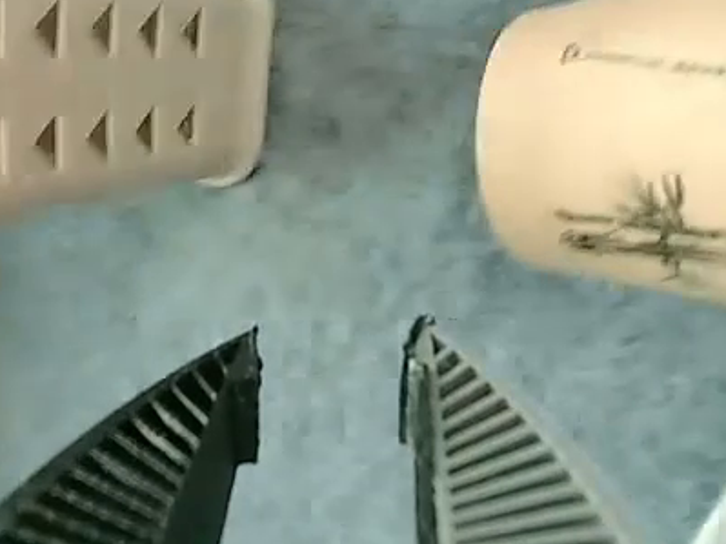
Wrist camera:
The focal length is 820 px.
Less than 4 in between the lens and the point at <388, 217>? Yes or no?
no
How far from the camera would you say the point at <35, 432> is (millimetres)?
Looks like 331 mm.
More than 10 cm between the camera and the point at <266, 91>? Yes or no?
yes
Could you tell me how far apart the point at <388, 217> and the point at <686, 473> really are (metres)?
Around 0.095 m, point to point.
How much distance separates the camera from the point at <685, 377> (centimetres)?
It's 19.8 cm away.
